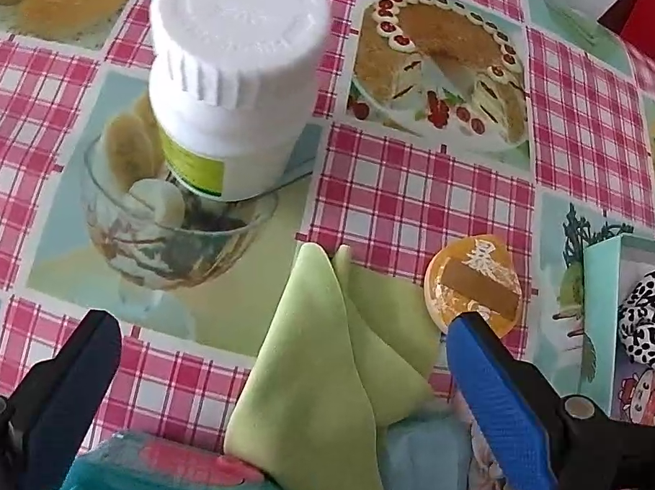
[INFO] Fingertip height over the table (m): 0.056
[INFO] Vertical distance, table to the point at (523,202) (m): 0.000
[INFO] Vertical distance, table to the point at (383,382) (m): 0.021
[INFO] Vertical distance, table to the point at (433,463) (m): 0.024
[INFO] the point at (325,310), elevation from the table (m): 0.018
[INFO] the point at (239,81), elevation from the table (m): 0.095
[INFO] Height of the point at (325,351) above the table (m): 0.021
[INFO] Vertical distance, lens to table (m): 0.189
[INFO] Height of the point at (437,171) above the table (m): 0.000
